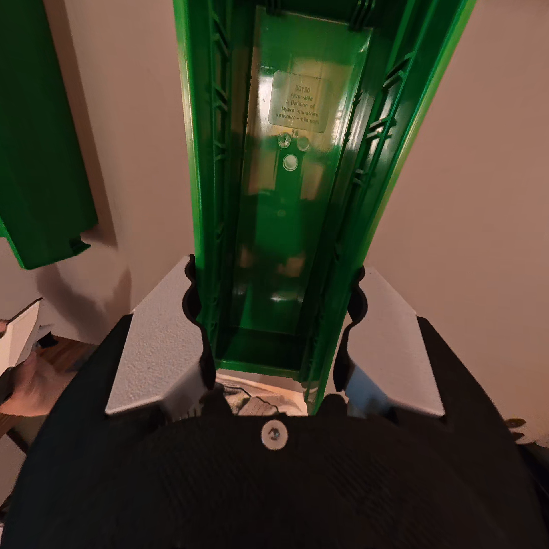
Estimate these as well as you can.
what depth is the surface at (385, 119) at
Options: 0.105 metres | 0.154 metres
0.105 metres
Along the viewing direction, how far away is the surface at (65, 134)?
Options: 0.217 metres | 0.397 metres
0.217 metres
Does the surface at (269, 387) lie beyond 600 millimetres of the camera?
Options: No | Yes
No
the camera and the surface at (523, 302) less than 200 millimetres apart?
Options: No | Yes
No
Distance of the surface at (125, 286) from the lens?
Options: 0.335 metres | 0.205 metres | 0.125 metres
0.335 metres
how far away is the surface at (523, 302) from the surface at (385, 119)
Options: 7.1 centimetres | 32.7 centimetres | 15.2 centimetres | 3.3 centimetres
32.7 centimetres
